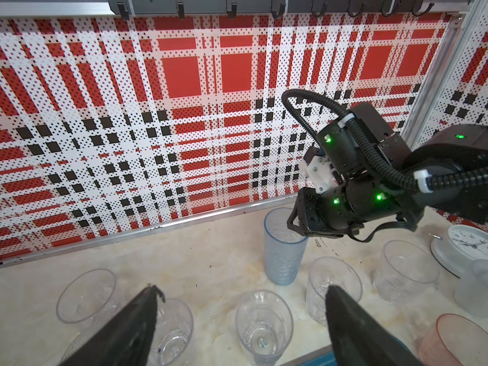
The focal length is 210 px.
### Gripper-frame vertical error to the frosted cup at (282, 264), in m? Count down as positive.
0.215

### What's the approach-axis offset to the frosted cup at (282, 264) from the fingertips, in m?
0.213

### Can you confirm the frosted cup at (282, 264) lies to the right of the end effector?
yes

